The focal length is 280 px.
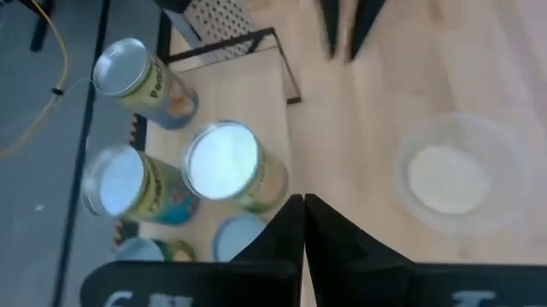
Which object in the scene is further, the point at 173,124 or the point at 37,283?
the point at 37,283

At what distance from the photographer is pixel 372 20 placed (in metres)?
0.205

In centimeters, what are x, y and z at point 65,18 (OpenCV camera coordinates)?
(-171.1, -112.4, 222.1)

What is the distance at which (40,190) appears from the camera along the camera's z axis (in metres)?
1.683

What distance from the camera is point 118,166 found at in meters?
0.248

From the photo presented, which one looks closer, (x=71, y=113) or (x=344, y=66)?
(x=344, y=66)

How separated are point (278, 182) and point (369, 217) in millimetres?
200

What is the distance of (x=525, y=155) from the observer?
0.370 m

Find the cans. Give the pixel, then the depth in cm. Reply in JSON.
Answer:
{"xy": [227, 166], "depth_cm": 21.5}

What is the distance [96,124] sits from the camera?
1.740m

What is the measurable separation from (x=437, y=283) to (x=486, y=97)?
1.588 feet

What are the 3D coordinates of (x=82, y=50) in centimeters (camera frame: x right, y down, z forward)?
(-143.1, -78.4, 202.2)

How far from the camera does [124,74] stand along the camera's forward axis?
0.944 ft

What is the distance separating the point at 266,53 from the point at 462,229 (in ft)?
1.087

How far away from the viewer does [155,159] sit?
0.269 meters

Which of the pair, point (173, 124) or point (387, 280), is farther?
point (173, 124)

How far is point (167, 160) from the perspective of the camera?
35.1 cm

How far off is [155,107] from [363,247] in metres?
0.304
